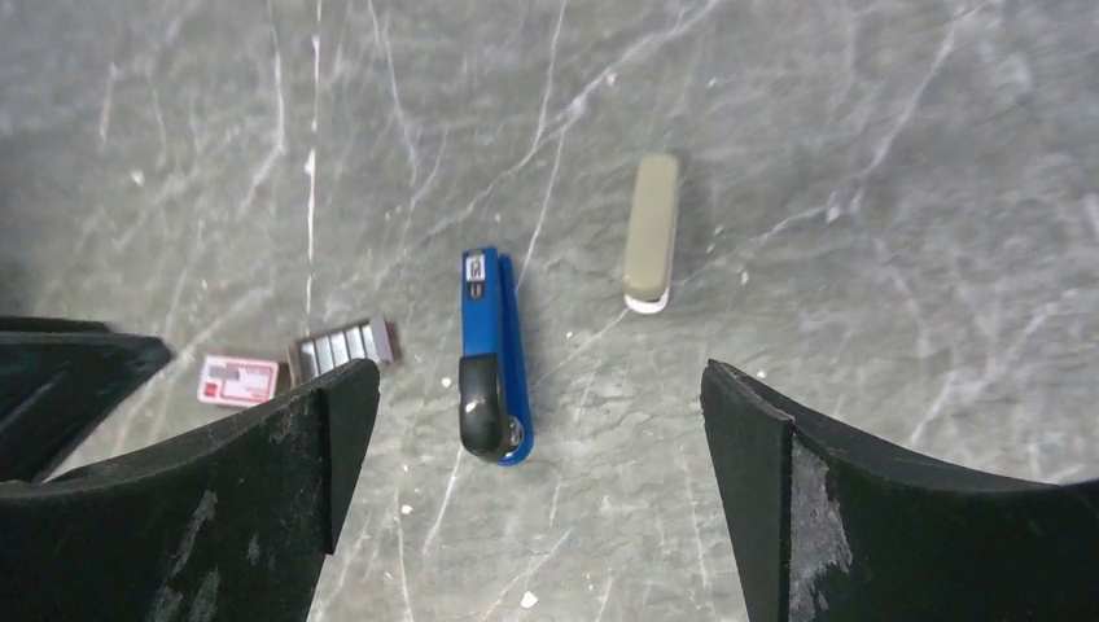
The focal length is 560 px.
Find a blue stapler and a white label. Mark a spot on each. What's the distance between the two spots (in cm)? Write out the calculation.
Blue stapler: pixel (494, 402), depth ≈ 34.6 cm
White label: pixel (239, 381), depth ≈ 43.3 cm
Gap across the image ≈ 20.9 cm
Depth gap = 43.3 − 34.6 = 8.7 cm
Distance = √(gap across the image² + depth gap²) = √(20.9² + 8.7²) = 22.6 cm
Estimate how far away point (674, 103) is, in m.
0.43
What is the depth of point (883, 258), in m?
0.38
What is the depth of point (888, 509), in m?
0.07
